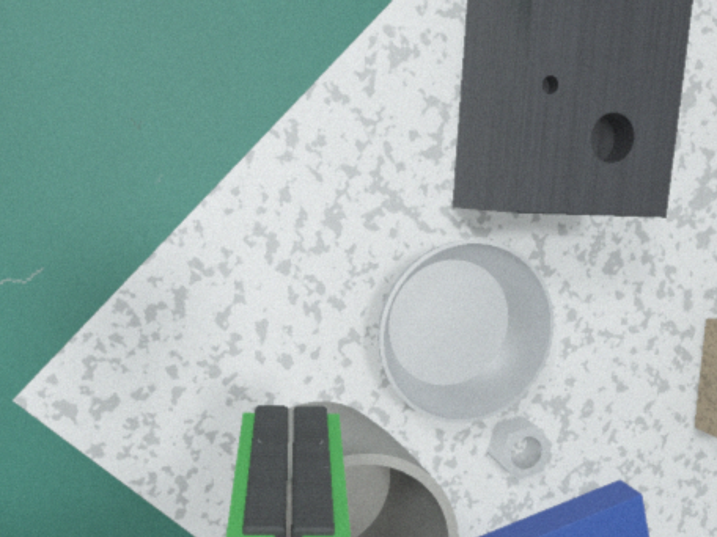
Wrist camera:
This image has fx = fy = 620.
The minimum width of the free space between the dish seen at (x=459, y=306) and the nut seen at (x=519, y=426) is 0.016 meters.
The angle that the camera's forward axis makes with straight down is 18 deg.
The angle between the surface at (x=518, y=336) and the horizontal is 56 deg.
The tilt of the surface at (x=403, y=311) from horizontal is 0 deg.
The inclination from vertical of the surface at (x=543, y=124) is 90 deg.
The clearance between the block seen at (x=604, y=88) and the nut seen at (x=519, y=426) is 0.078 meters.
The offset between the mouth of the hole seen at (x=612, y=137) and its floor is 0.009 meters.
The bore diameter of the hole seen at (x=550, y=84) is 0.005 meters.
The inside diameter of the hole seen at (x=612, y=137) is 0.015 meters.
